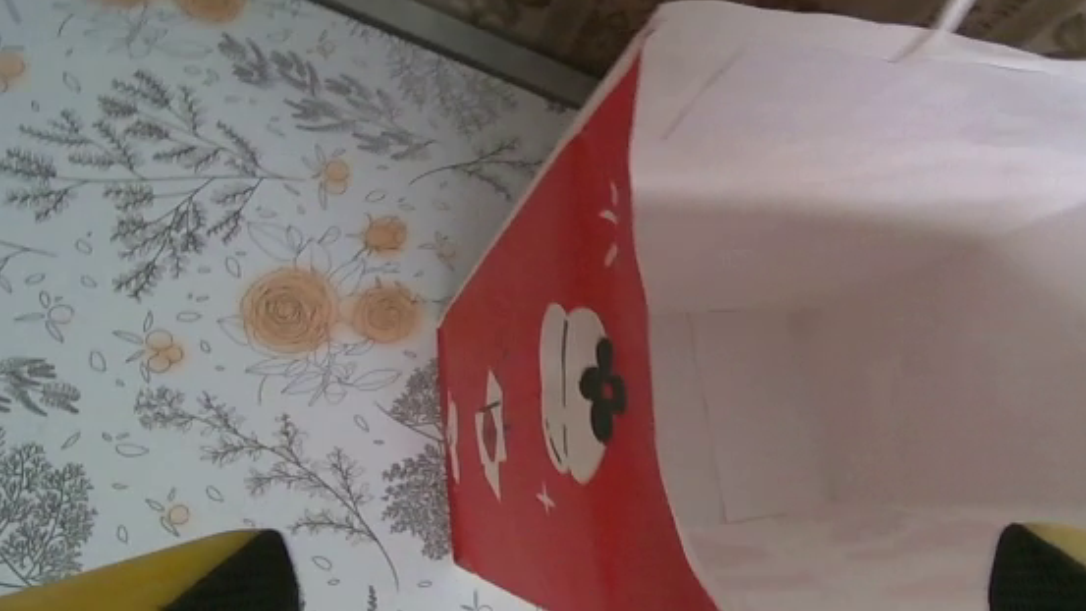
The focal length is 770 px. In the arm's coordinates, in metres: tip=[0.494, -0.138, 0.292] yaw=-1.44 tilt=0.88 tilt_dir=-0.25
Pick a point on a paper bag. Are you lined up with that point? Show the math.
Paper bag: pixel (831, 309)
Going straight down, the gripper lands at: (380, 559)
Offset right in the picture ~ 0.226 m
Offset up in the picture ~ 0.130 m
Picture right, in the arm's axes = (cos(yaw), sin(yaw)) = (cos(-1.44), sin(-1.44)) = (0.130, -0.991)
Picture up, in the arm's axes = (-sin(yaw), cos(yaw)) = (0.991, 0.130)
Move = offset right * picture right + offset up * picture up = 0.226 * (0.130, -0.991) + 0.130 * (0.991, 0.130) = (0.158, -0.207) m
New position = tip + move = (0.494, -0.138) + (0.158, -0.207) = (0.652, -0.345) m
Distance to move = sqrt(0.158**2 + (-0.207)**2) = 0.260 m
Lined up (within 0.02 m)? 0.260 >= 0.02, so no
